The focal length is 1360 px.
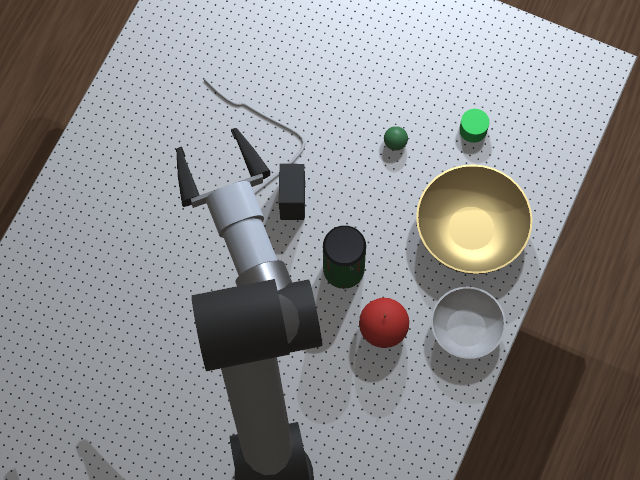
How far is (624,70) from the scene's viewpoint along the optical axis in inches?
89.64

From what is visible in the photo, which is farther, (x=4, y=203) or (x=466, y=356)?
(x=4, y=203)

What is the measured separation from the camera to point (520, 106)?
7.404 feet

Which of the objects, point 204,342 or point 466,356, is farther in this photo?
point 466,356

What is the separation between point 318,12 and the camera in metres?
2.318

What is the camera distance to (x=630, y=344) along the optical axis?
289.1cm

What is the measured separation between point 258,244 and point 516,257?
51.6 cm

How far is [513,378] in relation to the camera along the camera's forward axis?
2869 mm

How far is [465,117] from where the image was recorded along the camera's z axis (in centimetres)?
221.4

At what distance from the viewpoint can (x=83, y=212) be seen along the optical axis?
220.2 centimetres

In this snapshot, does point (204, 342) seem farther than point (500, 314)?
No

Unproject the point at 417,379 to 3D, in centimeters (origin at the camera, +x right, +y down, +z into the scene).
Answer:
(15.1, 21.7, 210.6)

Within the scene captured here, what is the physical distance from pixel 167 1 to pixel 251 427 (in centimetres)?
90.1

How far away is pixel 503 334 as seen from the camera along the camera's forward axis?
2.091 meters

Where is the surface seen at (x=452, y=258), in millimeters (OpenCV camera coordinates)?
(211, 29, 2158)

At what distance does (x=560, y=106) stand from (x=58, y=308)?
885 millimetres

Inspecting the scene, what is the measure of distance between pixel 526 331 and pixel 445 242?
79.1cm

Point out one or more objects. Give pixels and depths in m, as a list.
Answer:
- bowl (474, 219): 2.188 m
- ball (395, 138): 2.198 m
